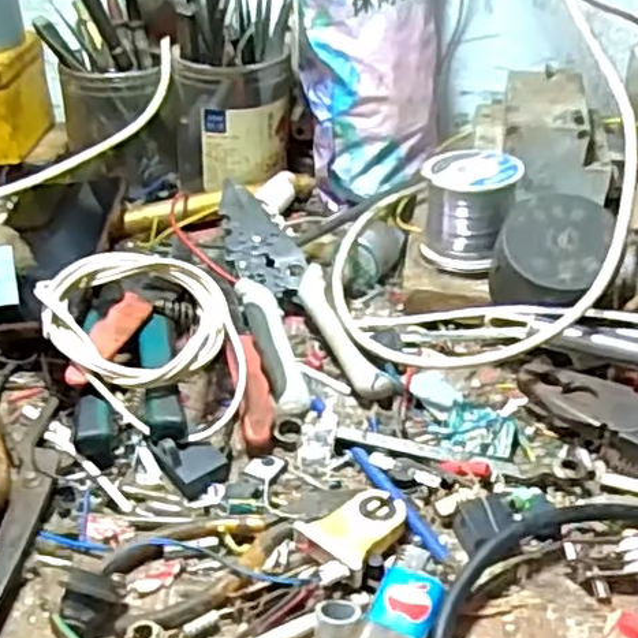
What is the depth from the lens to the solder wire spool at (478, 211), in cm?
46.7
